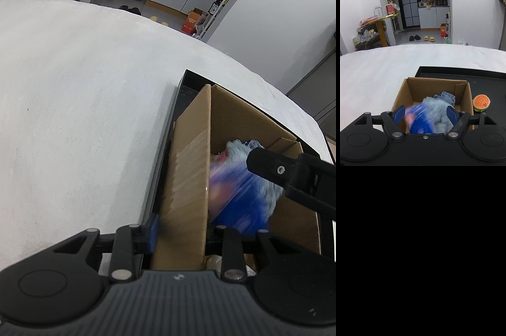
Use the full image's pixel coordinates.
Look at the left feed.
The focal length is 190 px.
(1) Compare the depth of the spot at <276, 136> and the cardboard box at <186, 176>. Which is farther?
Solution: The spot at <276, 136>
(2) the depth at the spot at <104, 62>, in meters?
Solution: Around 0.288 meters
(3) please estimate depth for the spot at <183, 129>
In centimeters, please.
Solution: Around 18.7 centimeters
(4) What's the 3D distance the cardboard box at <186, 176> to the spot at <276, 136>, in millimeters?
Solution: Around 148 millimeters
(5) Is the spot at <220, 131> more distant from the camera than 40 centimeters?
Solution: No
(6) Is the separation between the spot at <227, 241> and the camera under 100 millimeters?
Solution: Yes
